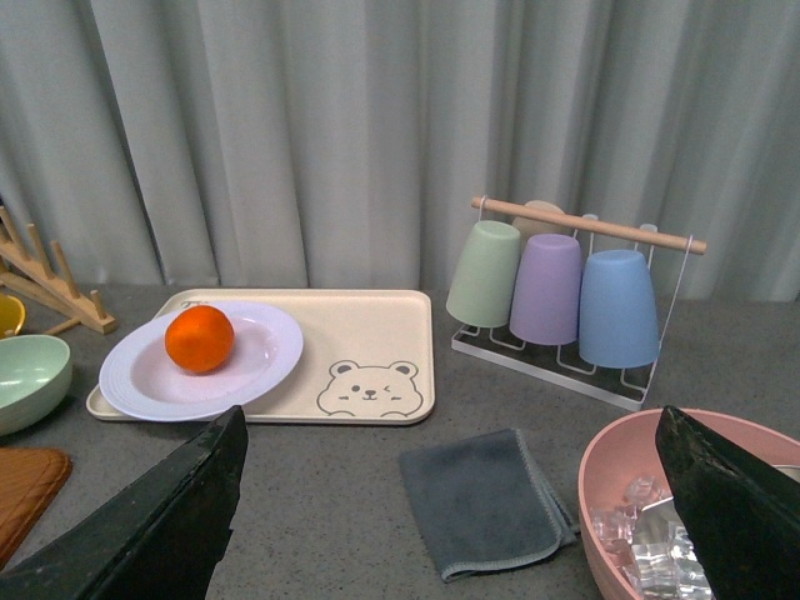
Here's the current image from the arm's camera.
In the gripper's forward direction, the gap from the tips to the grey cloth seen at (488, 500) measures 21.1 centimeters.
Aligning the claw with the grey cloth seen at (488, 500) in the gripper's frame takes 6.7 centimeters right and 29.0 centimeters down.
